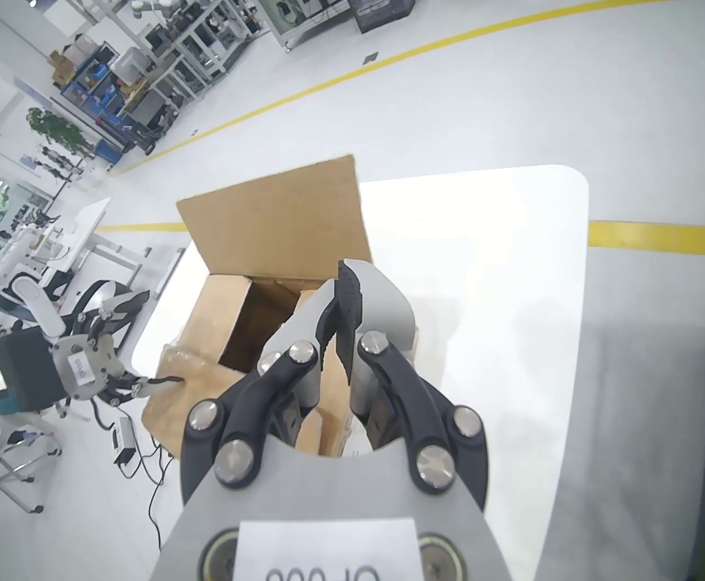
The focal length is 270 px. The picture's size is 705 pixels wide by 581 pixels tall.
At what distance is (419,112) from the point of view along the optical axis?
149.0 cm

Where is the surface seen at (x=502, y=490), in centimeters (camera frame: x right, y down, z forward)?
(15.9, 21.3, 28.2)

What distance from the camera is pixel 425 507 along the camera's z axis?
0.053 m

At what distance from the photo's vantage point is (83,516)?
1447 mm

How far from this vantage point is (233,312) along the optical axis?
0.351 meters

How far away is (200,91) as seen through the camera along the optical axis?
4080mm

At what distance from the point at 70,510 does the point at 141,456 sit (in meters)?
0.854

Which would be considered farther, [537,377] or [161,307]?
[161,307]

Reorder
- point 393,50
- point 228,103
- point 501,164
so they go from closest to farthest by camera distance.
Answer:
point 501,164, point 393,50, point 228,103

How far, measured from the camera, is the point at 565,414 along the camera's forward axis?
0.283 m

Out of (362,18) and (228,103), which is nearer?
(362,18)

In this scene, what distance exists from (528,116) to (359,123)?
1.002 metres

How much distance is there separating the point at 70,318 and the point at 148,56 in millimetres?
4482

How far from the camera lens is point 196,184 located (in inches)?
103.78

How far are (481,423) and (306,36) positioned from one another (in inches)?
164.18

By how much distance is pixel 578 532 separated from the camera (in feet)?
2.009

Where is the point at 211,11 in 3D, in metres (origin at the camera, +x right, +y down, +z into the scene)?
(-2.056, -4.079, 3.359)
